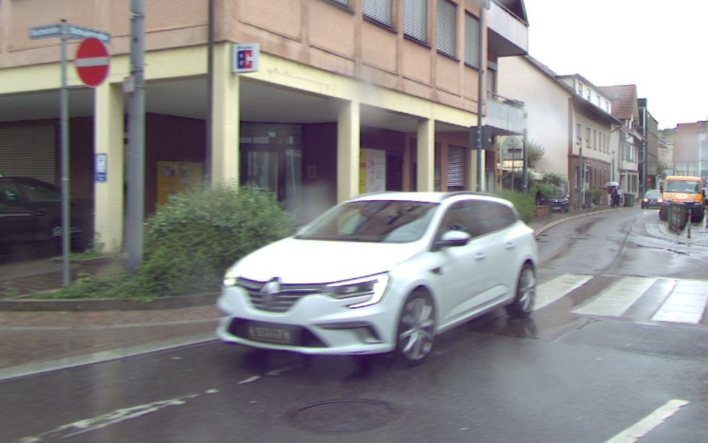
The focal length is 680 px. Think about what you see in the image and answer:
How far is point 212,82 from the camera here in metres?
10.9

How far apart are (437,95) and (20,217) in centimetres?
1060

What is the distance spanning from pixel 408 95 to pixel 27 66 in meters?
8.40

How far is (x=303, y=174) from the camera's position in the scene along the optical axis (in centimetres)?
1975

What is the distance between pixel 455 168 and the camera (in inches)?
1066

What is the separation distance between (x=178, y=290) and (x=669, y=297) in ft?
21.2

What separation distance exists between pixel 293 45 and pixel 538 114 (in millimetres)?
35884

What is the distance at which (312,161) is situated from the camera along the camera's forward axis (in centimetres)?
1958

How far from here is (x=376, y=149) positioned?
21.2 meters

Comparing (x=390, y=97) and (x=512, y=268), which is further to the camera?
(x=390, y=97)

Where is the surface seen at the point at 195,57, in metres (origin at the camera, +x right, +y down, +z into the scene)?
(-2.57, -2.58, 11.05)

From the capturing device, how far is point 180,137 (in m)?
18.2

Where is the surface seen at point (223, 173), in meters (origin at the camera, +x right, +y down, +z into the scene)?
(-2.09, -0.75, 10.97)

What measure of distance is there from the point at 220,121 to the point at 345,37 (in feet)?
14.0

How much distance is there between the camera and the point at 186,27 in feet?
36.4

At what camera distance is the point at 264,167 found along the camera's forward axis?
1951 centimetres

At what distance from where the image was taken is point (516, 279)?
7927 mm

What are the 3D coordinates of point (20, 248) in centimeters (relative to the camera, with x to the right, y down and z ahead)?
(-629, 47, 1319)

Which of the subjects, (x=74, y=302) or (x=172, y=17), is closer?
(x=74, y=302)

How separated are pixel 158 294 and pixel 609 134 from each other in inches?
2358

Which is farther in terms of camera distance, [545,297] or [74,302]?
[545,297]

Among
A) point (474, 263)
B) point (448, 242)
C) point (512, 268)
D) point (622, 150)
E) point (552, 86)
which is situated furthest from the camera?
point (622, 150)

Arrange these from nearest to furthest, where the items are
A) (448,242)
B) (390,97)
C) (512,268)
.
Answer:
1. (448,242)
2. (512,268)
3. (390,97)
